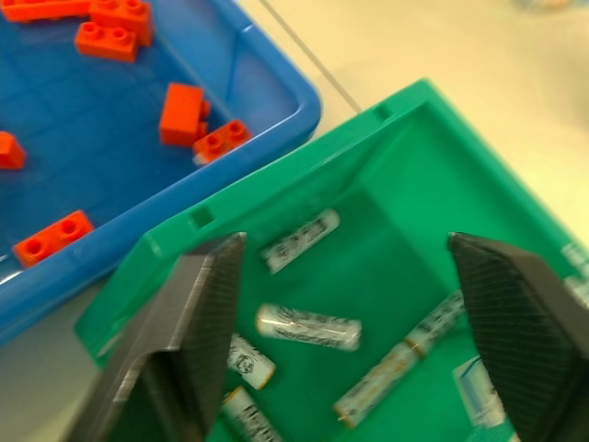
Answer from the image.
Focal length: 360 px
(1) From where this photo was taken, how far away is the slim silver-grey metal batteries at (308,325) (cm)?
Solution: About 19.5 cm from the camera.
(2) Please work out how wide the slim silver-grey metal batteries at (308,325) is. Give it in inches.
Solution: I'd say 0.6 in.
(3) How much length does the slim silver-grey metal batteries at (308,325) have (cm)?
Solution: Around 5.7 cm long.
